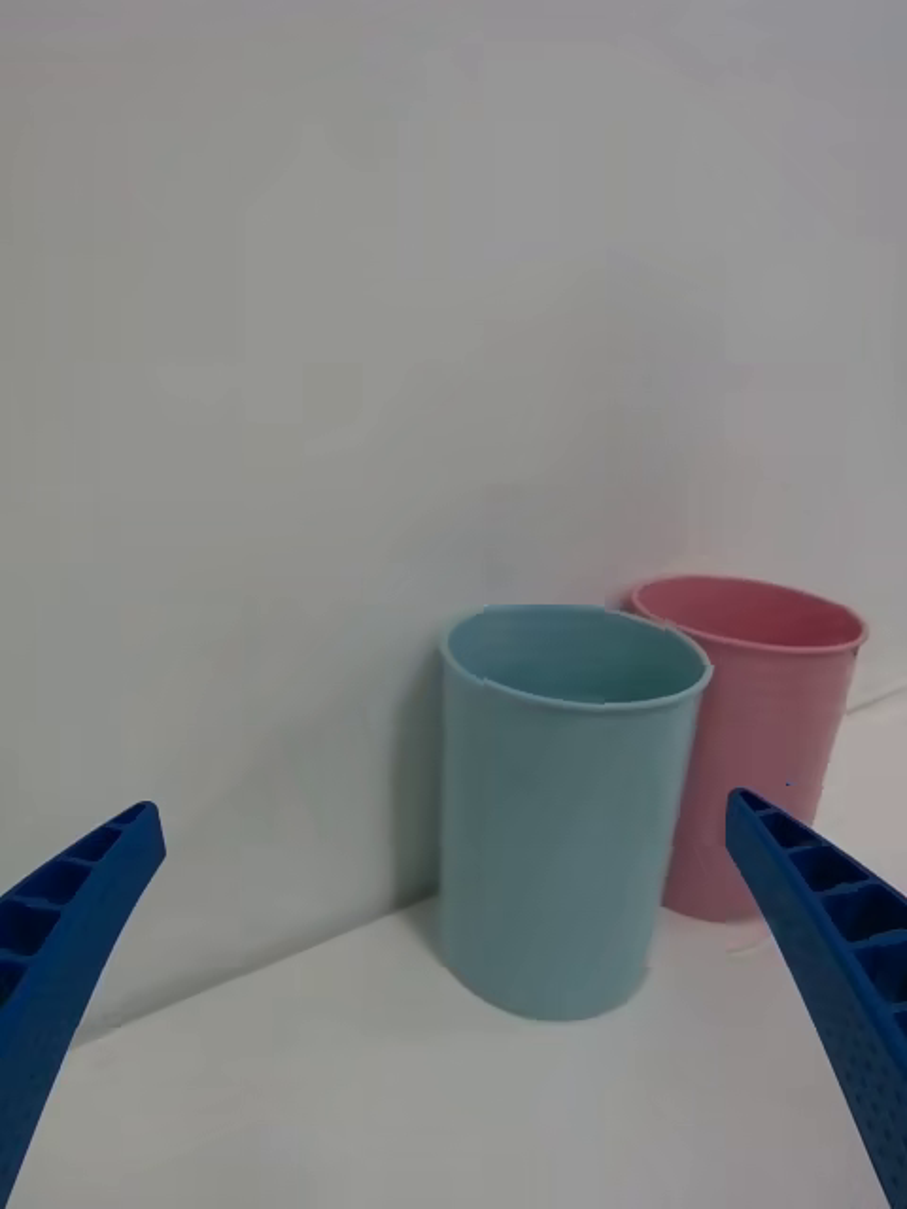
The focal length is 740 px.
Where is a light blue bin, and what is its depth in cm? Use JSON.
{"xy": [562, 813], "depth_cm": 41.2}
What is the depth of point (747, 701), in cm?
48.6
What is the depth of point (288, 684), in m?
0.449
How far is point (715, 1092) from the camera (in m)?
0.424
